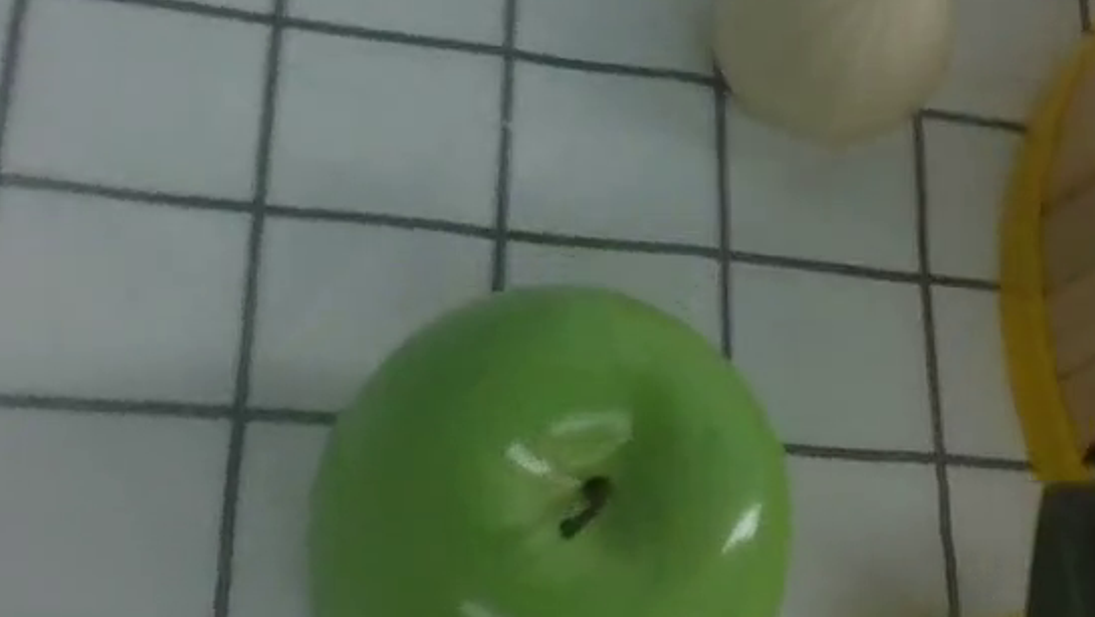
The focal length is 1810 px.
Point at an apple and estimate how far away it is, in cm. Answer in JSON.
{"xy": [549, 491], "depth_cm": 27.2}
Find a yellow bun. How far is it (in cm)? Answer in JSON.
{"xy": [834, 15], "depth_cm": 37.1}
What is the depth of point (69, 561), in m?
0.311
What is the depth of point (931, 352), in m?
0.386
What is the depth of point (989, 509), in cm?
37.5
